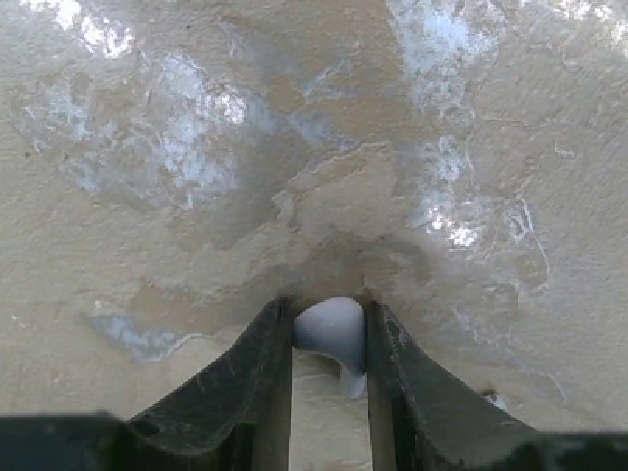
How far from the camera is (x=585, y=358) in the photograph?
155 millimetres

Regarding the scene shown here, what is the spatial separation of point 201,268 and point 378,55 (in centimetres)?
6.4

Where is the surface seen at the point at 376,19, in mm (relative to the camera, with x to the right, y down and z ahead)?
(12, -43, 121)

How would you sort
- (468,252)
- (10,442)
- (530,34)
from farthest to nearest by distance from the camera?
(468,252), (530,34), (10,442)

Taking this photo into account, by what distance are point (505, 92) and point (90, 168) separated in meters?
0.091

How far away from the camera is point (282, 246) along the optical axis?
14.4 cm

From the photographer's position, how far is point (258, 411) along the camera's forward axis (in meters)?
0.082

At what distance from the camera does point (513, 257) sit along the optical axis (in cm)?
14.2

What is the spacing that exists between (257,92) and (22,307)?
0.267 ft

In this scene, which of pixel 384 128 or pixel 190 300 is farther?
pixel 190 300

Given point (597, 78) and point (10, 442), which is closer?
point (10, 442)

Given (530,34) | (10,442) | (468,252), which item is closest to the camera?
(10,442)

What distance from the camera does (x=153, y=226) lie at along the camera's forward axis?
14.3 centimetres

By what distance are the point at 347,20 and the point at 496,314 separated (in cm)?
7.9

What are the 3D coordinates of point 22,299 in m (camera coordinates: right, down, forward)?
(-0.072, 0.016, 0.153)

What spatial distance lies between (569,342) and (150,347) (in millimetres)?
107

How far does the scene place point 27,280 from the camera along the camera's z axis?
0.150 meters

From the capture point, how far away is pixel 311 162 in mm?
134

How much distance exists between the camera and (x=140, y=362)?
16.0 cm

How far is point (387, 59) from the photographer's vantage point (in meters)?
0.124

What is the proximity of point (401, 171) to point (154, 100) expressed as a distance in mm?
55

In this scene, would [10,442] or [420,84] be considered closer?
[10,442]

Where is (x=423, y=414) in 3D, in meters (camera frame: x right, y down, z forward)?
(0.014, 0.023, 0.079)
